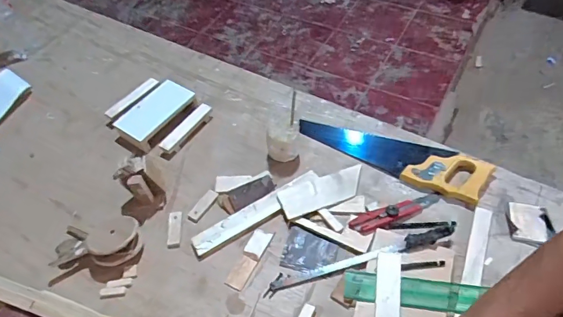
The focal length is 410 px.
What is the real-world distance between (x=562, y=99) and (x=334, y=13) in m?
1.110

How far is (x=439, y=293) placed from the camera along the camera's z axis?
0.636 meters

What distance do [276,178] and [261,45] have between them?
137.1 centimetres

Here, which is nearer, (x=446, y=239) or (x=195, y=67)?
(x=446, y=239)

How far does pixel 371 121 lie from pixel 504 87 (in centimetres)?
122.9

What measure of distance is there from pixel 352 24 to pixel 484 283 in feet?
5.284

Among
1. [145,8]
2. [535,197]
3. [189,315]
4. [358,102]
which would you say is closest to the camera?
[189,315]

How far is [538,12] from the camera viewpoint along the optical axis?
6.595 feet

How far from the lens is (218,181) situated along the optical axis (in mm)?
818

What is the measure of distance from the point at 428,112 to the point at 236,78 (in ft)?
3.070

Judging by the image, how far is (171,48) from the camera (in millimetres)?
1114

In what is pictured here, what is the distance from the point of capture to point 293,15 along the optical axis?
2.188 meters

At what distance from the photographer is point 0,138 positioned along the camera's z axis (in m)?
0.942

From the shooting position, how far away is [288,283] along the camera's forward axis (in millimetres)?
674

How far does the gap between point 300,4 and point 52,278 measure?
191.5cm

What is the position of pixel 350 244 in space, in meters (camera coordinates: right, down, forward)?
(0.117, 0.146, 0.698)

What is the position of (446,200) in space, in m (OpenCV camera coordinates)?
(0.298, 0.076, 0.748)

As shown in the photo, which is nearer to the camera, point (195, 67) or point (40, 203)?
point (40, 203)

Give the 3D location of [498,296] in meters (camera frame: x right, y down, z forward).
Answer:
(0.204, 0.129, 0.387)

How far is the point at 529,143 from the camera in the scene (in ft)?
5.473

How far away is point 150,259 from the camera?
2.346ft

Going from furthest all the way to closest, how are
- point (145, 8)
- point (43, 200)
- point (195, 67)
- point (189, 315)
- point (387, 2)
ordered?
point (145, 8) → point (387, 2) → point (195, 67) → point (43, 200) → point (189, 315)

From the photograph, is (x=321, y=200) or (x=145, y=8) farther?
(x=145, y=8)
